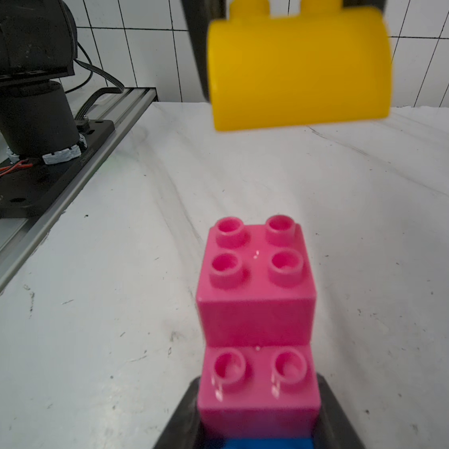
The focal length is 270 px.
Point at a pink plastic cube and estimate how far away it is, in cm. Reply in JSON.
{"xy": [258, 388], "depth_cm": 7.9}
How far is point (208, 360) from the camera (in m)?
0.09
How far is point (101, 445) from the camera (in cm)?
11.0
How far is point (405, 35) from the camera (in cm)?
50.4
